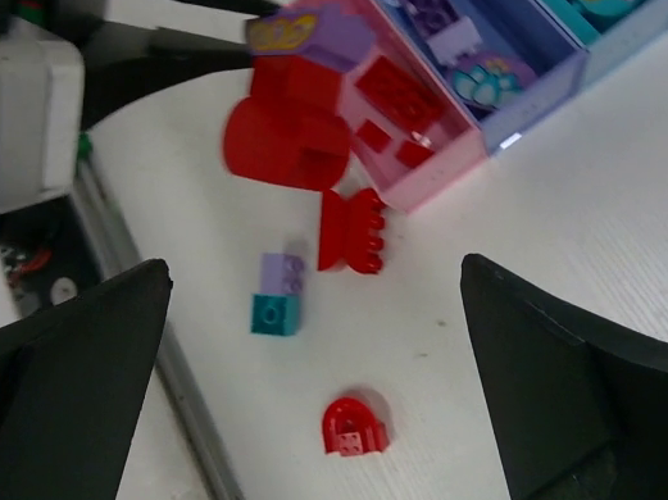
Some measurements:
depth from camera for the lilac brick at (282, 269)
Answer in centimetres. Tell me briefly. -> Close to 38.7 cm.
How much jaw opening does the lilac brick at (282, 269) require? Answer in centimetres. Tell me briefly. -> Around 3.3 cm across.
